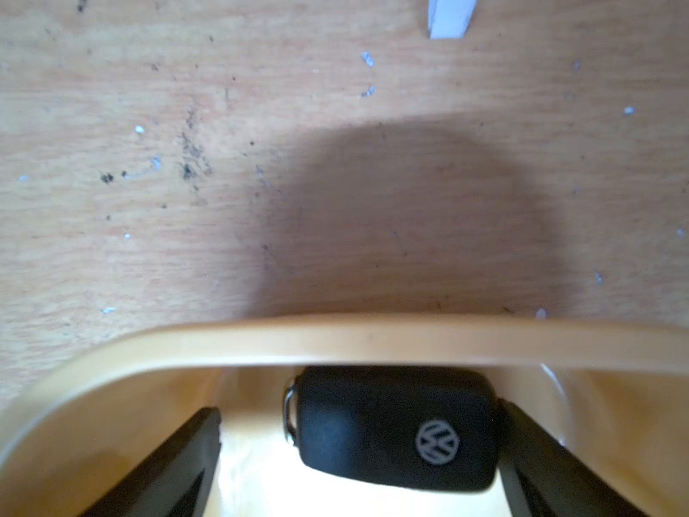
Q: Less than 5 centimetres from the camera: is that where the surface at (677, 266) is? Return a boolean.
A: False
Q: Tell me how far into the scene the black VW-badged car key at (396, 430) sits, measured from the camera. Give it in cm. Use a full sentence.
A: Measured from the camera, the black VW-badged car key at (396, 430) is 8.4 centimetres away.
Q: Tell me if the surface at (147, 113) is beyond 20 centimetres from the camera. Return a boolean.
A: False
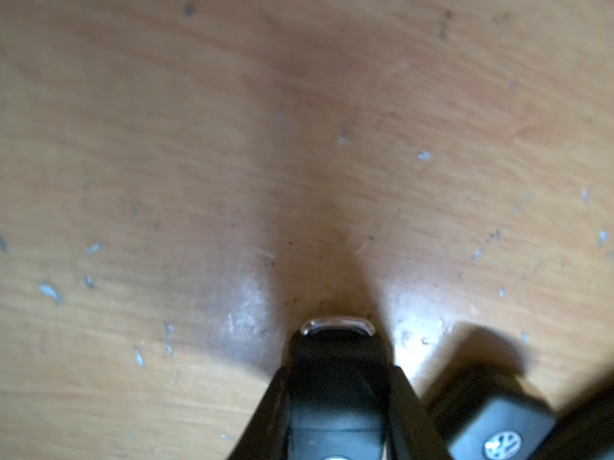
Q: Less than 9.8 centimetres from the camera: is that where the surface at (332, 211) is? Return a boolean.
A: True
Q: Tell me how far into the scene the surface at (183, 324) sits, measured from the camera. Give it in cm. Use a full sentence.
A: Measured from the camera, the surface at (183, 324) is 9.1 centimetres away.
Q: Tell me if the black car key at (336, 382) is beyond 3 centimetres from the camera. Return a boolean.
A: True
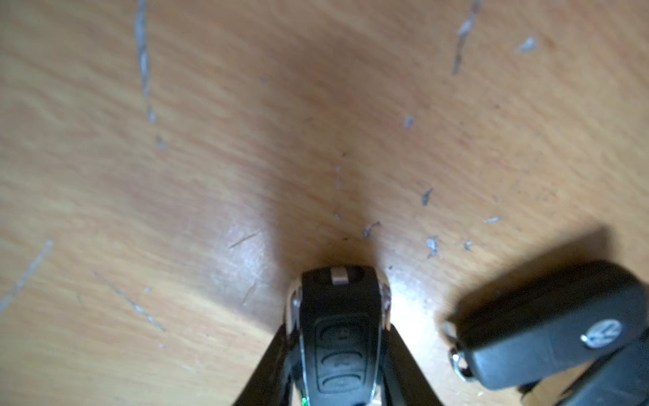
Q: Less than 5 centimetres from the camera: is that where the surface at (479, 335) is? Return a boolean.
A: False
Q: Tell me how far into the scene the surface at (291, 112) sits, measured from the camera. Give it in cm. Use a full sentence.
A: Measured from the camera, the surface at (291, 112) is 6.6 centimetres away.
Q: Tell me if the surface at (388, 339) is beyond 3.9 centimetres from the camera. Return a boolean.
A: True
